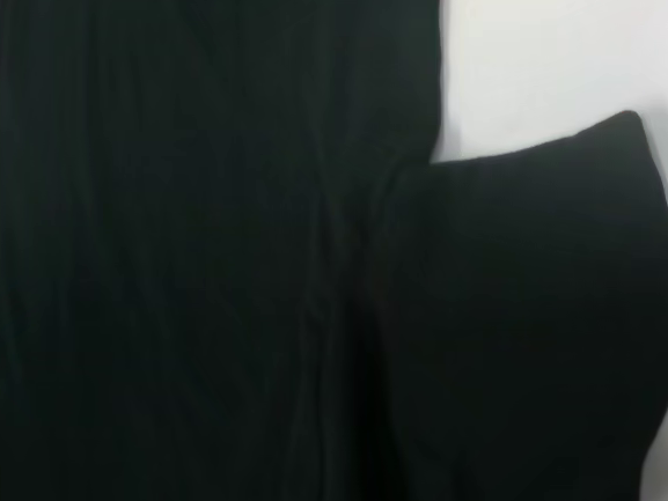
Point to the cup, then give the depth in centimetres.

I don't see any cup in this image.

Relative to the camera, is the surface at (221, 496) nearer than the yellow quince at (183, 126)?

I don't see a yellow quince.

